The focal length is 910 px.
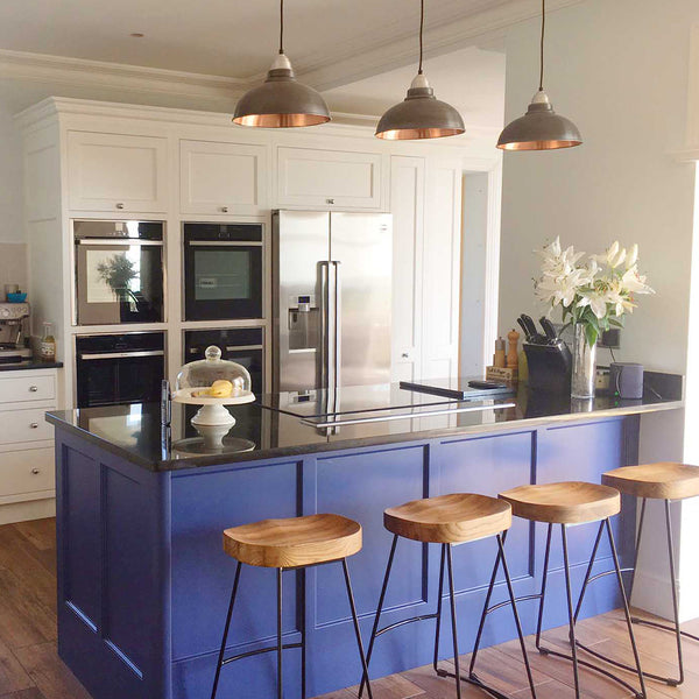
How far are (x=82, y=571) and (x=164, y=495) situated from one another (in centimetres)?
73

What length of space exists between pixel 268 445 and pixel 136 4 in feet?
8.73

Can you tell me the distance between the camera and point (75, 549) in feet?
10.6

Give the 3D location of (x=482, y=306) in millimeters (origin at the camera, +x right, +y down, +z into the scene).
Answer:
(1075, -343, 7348)

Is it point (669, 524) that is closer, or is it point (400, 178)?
point (669, 524)

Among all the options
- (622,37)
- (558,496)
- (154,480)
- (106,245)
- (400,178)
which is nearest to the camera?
(154,480)

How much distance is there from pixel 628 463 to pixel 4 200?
3955 millimetres

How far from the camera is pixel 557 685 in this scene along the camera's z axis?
10.5ft

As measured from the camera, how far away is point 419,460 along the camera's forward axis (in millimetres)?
3275

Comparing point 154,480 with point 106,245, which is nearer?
point 154,480

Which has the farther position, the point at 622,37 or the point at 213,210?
the point at 213,210

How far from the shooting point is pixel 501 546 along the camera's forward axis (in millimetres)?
3000

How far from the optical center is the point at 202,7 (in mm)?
4477

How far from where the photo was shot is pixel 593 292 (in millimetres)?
3719

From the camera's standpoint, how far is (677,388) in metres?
3.78

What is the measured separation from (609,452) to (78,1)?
324cm

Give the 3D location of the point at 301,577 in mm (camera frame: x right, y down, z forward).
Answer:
(-161, 760, 3043)

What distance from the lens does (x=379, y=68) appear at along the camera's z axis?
17.3ft

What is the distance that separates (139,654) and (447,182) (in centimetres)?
431

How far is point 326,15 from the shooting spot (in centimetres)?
468

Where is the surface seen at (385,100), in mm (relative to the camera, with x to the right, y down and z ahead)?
(246, -1723, 6312)

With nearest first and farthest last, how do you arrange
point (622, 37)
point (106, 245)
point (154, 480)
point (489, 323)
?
point (154, 480) → point (622, 37) → point (106, 245) → point (489, 323)

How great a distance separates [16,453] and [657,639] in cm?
343
